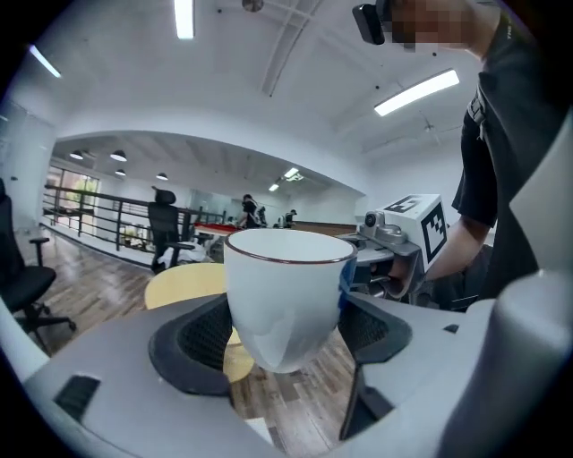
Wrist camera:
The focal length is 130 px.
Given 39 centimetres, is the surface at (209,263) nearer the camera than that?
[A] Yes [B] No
[B] No

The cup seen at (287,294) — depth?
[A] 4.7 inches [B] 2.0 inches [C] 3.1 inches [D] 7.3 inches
[B] 2.0 inches

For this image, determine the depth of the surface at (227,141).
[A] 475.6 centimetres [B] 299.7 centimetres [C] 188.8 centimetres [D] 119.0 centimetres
[C] 188.8 centimetres

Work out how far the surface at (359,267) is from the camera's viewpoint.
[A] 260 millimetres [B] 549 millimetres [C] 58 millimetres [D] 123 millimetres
[D] 123 millimetres

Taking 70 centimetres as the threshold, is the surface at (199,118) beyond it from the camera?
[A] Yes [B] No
[A] Yes

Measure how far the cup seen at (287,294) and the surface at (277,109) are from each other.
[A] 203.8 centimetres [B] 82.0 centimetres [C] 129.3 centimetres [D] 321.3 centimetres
[D] 321.3 centimetres

